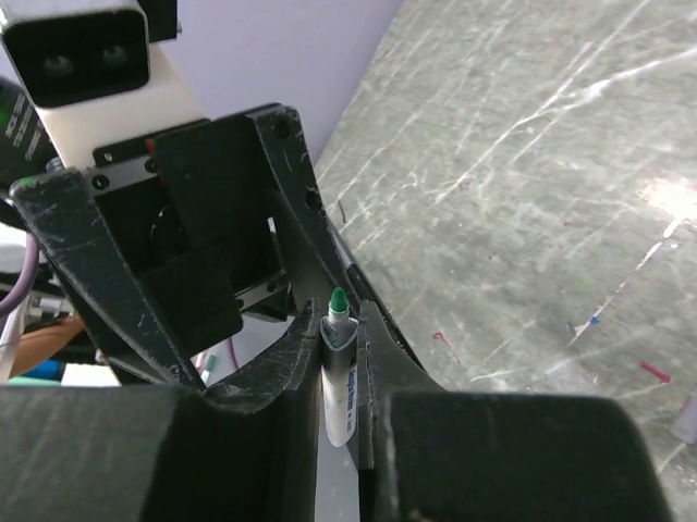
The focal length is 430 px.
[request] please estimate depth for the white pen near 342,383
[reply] 14.7 cm
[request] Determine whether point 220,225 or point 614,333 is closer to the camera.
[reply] Point 220,225
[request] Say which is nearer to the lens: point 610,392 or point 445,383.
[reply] Point 610,392
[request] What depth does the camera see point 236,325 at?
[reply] 20.1 cm
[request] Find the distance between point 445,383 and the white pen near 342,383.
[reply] 23.4 cm
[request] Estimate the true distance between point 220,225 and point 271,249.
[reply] 3.4 cm
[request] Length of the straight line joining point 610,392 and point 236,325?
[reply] 22.1 cm
